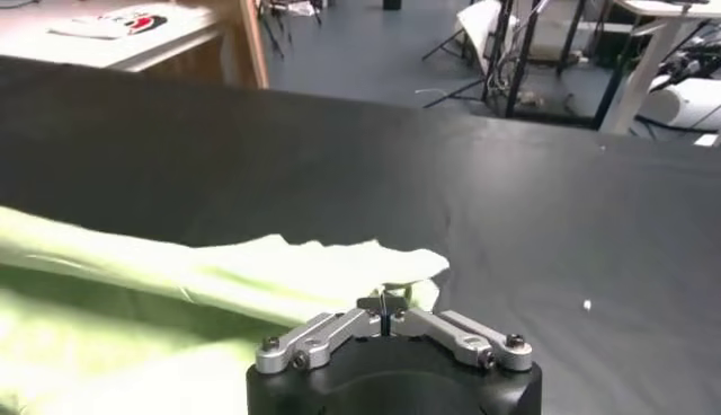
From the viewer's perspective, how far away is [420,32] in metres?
3.910

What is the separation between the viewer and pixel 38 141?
485 millimetres

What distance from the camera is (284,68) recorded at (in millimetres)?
3105

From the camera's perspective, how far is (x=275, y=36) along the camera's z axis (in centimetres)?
371.4

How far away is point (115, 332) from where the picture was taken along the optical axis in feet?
0.862

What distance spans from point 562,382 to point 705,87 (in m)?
2.700

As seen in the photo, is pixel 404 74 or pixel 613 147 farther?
pixel 404 74

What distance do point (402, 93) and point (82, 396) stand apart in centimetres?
269.8

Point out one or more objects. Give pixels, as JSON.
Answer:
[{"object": "shirt", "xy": [227, 276]}]

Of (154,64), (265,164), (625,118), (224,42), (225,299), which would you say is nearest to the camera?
(225,299)

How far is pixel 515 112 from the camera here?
7.521ft

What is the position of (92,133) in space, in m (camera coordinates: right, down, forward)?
(-0.369, -0.110, 0.503)

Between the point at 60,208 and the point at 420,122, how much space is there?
443 millimetres

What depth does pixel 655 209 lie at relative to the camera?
0.385 metres

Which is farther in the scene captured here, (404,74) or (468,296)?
(404,74)

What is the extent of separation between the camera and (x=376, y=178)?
426mm

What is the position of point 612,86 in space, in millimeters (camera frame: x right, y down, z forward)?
(1312, -669, 1928)

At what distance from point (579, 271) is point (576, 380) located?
106 millimetres
